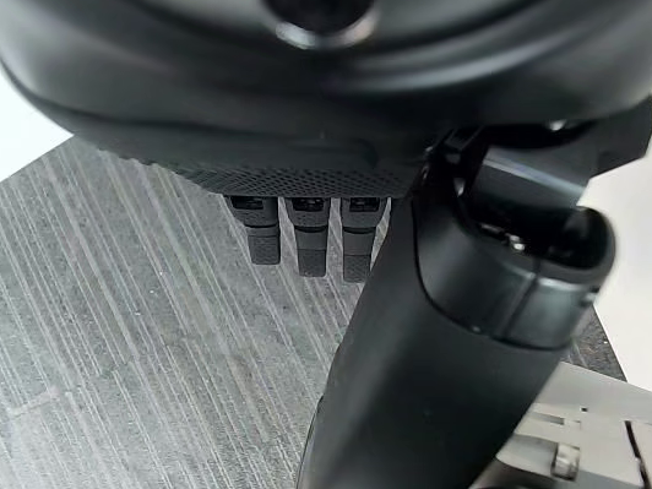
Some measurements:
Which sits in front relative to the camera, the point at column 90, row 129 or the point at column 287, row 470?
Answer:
point at column 90, row 129
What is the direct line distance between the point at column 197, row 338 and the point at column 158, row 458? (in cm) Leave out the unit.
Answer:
19.8
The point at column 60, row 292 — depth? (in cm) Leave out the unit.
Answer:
62.9
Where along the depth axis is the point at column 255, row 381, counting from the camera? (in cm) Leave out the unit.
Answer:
56.2
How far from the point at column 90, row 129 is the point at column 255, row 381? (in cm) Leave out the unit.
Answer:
55.0
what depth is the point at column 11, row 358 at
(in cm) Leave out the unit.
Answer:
64.3
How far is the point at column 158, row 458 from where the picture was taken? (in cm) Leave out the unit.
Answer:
59.1
